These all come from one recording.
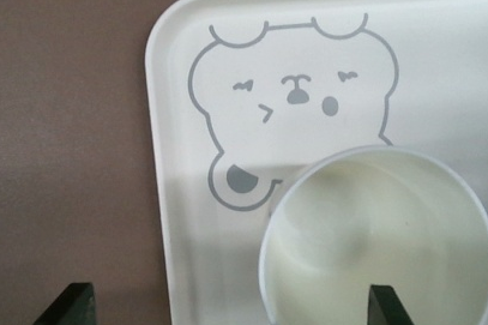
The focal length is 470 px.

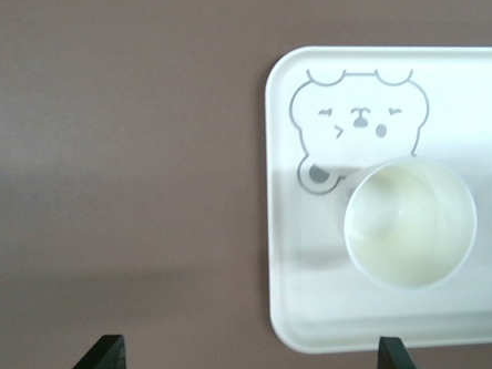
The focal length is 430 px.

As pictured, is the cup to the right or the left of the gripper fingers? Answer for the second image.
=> Right.
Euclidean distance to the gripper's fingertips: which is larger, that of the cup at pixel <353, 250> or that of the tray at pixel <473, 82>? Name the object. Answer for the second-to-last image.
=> The tray.
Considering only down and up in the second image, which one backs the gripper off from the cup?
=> Down.
